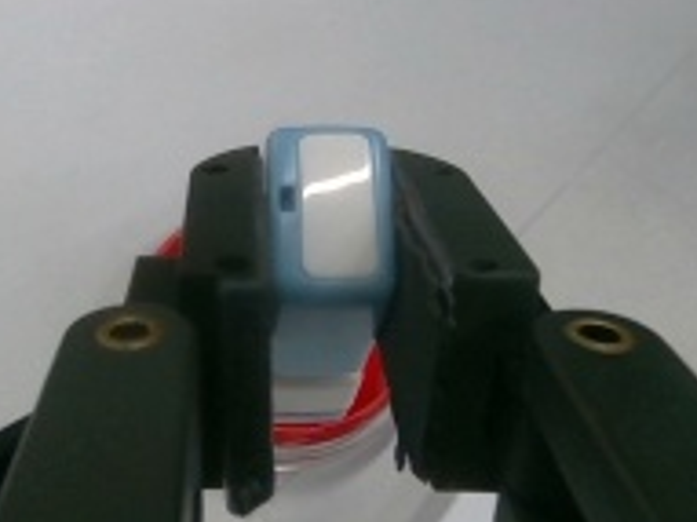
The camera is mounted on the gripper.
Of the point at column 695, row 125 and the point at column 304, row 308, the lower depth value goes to the point at column 304, row 308.
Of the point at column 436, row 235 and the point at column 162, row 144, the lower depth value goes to the point at column 436, row 235.
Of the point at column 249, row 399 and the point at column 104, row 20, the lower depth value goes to the point at column 249, row 399.
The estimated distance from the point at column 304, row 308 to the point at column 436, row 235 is 0.020 meters.
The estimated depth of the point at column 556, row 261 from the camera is 0.267 meters.
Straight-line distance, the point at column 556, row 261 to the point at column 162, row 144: 0.135 meters.
